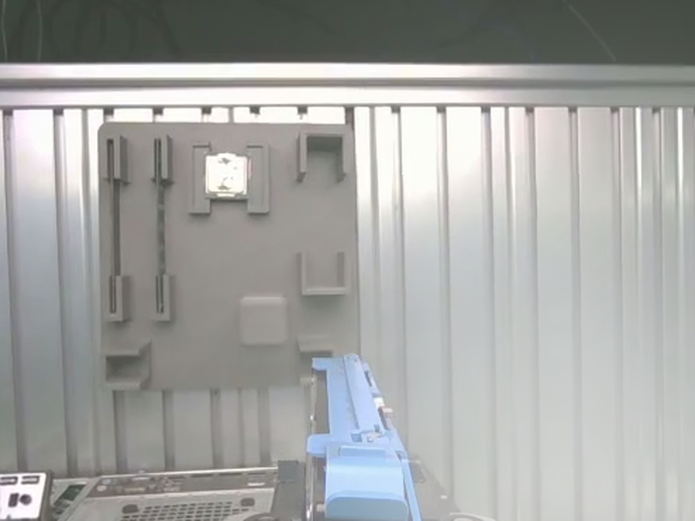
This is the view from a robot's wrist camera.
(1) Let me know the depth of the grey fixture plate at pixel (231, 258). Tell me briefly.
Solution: It's roughly 45.3 cm from the lens.
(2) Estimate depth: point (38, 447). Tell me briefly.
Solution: Depth: 44.3 cm.
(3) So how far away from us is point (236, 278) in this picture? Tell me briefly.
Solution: Estimated at 45.4 cm.
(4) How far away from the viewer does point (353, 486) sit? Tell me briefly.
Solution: I'd estimate 11.7 cm.
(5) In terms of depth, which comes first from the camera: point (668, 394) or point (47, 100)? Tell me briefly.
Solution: Point (47, 100) is the nearer one.
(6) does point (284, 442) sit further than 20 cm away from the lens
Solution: Yep
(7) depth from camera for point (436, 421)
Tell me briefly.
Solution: Roughly 48.7 cm.
